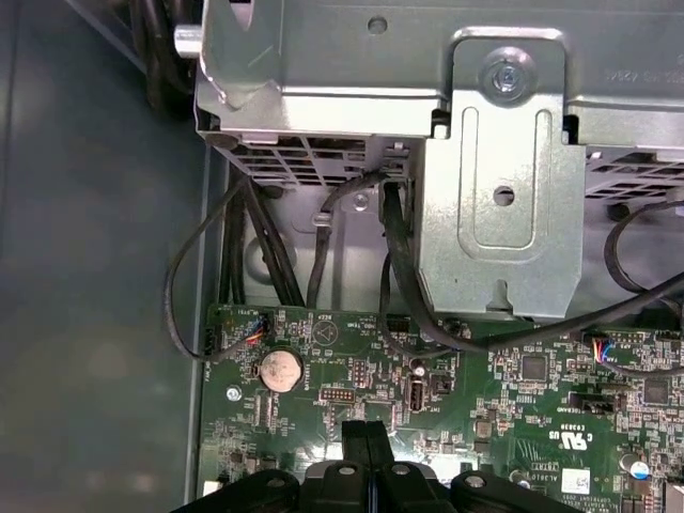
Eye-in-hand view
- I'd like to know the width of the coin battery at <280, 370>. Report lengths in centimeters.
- I'd say 2.0 centimeters.
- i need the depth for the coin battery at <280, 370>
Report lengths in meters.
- The depth is 0.205 meters.
